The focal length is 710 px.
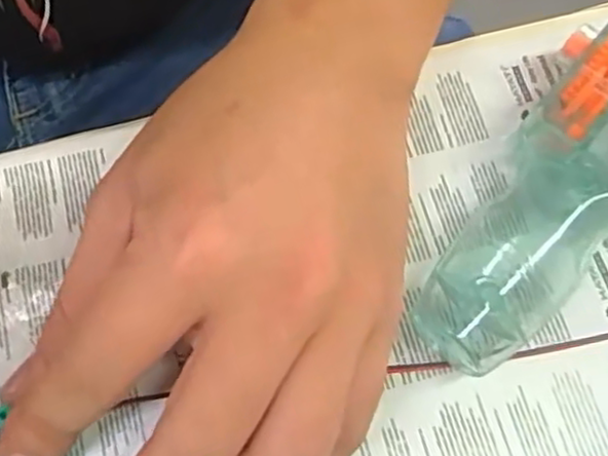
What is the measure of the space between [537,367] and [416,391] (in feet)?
0.120

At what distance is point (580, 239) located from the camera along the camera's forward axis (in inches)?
8.49

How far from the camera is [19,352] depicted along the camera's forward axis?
0.212 metres

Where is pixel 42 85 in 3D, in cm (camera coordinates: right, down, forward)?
(-12.5, -6.8, 33.1)

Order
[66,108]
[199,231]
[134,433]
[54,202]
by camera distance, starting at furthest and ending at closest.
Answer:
[66,108] > [54,202] > [134,433] > [199,231]

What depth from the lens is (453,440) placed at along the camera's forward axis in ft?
0.687

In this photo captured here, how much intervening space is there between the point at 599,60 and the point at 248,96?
11.6 centimetres

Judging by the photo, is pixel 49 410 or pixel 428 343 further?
pixel 428 343

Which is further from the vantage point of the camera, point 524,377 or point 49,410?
point 524,377

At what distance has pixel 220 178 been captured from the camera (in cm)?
16.4

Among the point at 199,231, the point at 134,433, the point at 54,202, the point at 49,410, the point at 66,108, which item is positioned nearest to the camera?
the point at 199,231

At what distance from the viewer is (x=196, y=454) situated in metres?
0.165

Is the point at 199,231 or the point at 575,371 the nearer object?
the point at 199,231

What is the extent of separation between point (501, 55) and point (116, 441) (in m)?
0.181

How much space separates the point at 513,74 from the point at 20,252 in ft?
0.577

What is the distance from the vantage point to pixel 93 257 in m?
0.194

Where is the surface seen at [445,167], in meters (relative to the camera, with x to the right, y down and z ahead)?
(0.046, -0.020, 0.237)

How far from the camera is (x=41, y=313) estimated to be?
0.707ft

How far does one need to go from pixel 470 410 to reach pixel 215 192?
0.346 feet

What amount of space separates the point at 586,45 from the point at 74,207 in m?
0.173

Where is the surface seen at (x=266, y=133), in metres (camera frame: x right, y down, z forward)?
(-0.010, -0.024, 0.178)

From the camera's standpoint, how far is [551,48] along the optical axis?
0.821 feet

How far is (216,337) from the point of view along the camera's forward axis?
0.164 metres
